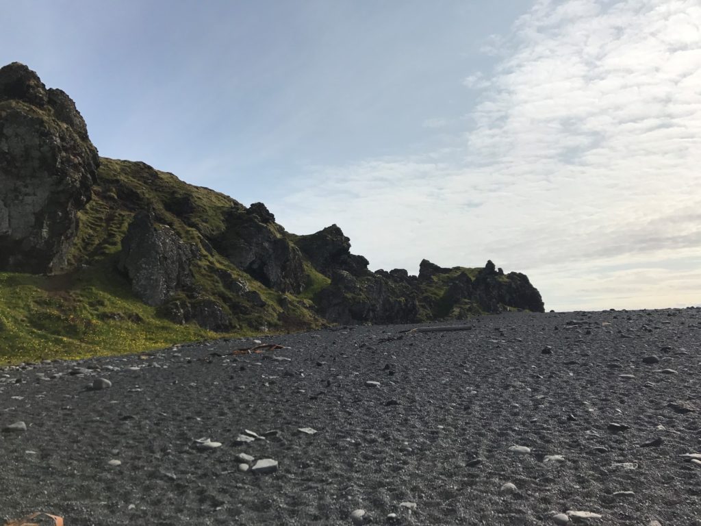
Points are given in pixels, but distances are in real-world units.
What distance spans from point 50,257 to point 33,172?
1017 centimetres

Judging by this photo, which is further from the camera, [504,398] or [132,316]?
[132,316]

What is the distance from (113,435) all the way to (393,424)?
7363 millimetres

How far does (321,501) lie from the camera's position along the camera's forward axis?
730 cm

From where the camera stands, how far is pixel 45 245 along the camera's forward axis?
165 feet

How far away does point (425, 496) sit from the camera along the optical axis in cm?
736

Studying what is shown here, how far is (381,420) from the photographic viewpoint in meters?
11.8

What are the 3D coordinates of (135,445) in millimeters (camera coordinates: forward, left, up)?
(10305, 5234, -4435)

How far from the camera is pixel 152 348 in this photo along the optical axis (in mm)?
36875

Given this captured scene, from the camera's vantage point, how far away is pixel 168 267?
193ft

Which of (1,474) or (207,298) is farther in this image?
(207,298)

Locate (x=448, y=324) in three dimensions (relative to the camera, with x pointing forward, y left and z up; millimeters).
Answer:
(44938, -10341, -6568)

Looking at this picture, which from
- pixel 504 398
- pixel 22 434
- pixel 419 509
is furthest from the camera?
pixel 504 398

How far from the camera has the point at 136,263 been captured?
54.9 m

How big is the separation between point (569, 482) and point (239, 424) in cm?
820

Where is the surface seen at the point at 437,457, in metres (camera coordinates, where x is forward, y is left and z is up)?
(9.11, -1.88, -4.19)

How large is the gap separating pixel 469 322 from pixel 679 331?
84.7 ft

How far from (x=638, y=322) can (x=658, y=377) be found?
20.7 meters

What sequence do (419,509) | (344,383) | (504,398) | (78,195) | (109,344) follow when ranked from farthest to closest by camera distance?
(78,195), (109,344), (344,383), (504,398), (419,509)

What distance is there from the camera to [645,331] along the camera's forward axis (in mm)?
27297

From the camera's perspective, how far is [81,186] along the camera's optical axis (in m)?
55.9

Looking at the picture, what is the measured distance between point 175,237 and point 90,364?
146ft

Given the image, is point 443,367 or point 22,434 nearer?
point 22,434
